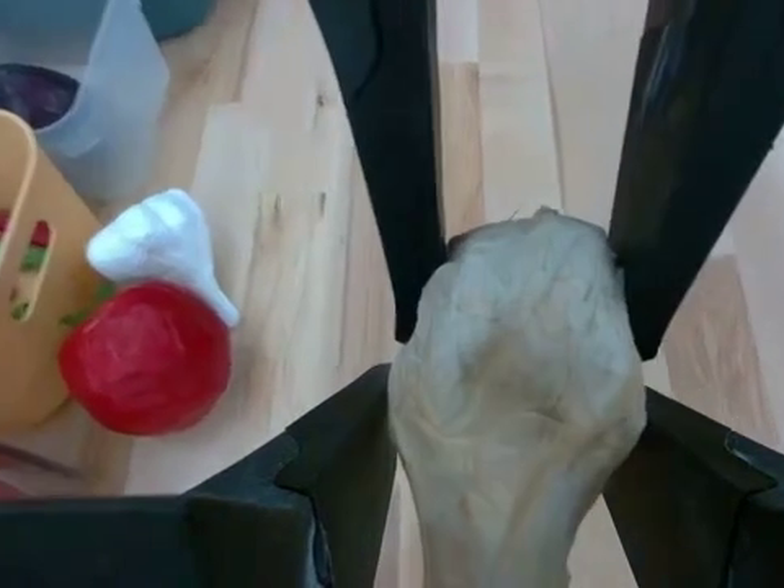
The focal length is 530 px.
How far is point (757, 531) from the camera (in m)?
0.055
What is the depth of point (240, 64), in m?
0.355
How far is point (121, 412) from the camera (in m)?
0.214
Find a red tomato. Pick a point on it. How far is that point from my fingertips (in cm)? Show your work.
Where the fingertips would meet: pixel (490, 391), depth ≈ 11.0 cm
Red tomato: pixel (144, 356), depth ≈ 21.2 cm
Forward = object depth - fingertip depth = 21.2 - 11.0 = 10.2 cm
Right of the fingertips ≈ -13.0 cm
Down from the fingertips ≈ 0.4 cm
Straight-line distance = √(forward² + right² + down²) = √(10.2² + (-13.0)² + 0.4²) = 16.5 cm
